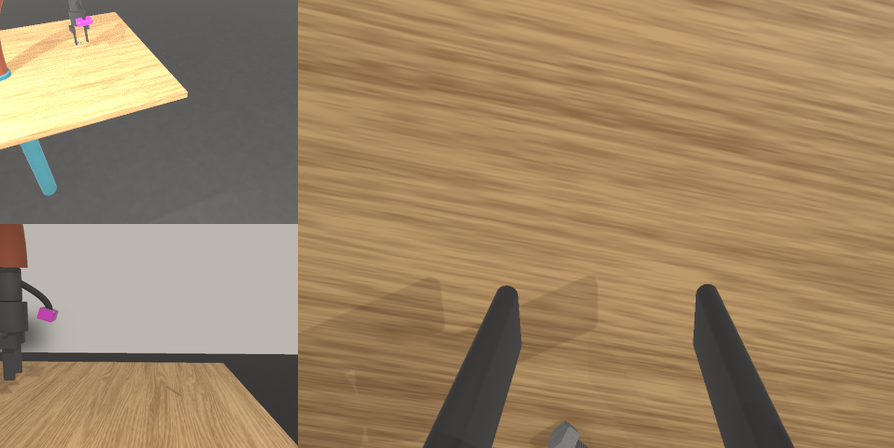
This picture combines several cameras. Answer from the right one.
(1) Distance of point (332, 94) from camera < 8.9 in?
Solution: yes
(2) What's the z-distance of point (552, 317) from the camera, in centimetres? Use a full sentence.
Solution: From the lens, point (552, 317) is about 18.3 cm away.
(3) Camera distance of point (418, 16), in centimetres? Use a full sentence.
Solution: The range from the camera to point (418, 16) is 14.6 cm.
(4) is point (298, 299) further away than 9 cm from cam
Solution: yes
